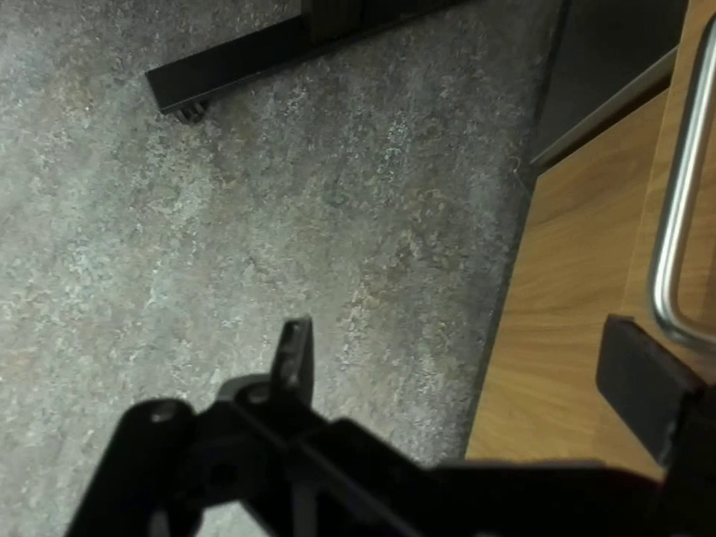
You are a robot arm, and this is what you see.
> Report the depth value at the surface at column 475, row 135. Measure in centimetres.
94.7
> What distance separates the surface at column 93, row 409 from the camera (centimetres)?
86.2
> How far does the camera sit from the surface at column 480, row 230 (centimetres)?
93.3
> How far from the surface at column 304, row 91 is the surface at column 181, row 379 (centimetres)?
52.3
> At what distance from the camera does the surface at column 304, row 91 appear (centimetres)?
93.6
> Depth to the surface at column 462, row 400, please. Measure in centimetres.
89.9
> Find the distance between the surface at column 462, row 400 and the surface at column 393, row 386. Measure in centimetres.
11.5
